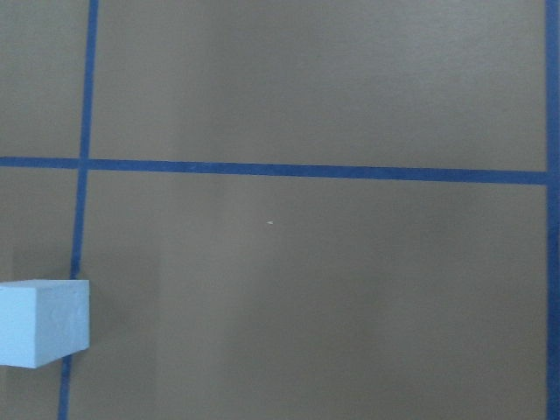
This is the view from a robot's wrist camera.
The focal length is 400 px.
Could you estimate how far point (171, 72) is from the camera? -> 37.1 cm
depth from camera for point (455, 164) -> 31.6 cm
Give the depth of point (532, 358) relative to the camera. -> 29.5 cm
